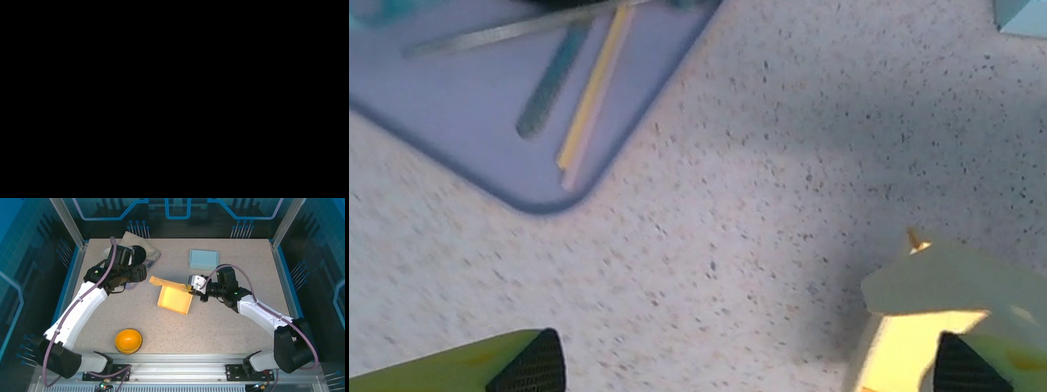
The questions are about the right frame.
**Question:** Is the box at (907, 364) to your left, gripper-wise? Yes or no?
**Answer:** no

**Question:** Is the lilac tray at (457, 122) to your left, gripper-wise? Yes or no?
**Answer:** yes

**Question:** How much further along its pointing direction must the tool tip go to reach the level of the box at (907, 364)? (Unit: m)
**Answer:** About 0.168 meters.

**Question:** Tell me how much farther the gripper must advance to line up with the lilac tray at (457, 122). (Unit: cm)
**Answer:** Approx. 24.0 centimeters.

